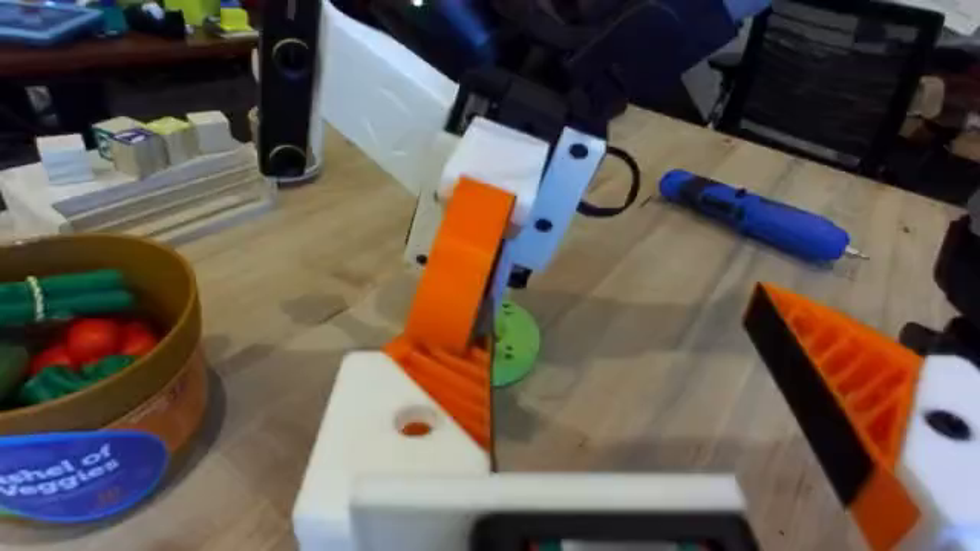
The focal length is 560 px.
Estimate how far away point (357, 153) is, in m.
0.68
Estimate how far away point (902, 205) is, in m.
0.74
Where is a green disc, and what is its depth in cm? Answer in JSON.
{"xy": [518, 335], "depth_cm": 41.1}
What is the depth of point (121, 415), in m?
0.25
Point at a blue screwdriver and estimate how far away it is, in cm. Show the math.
Position in the image: (784, 227)
Opposite edges: (661, 186), (865, 255)
Size in pixels = √((865 - 661)² + (255 - 186)²) = 215 px
Physical size ≈ 23.0 cm
Depth = focal length · physical size / size in pixels = 560 · 23.0 / 215 = 59.9 cm
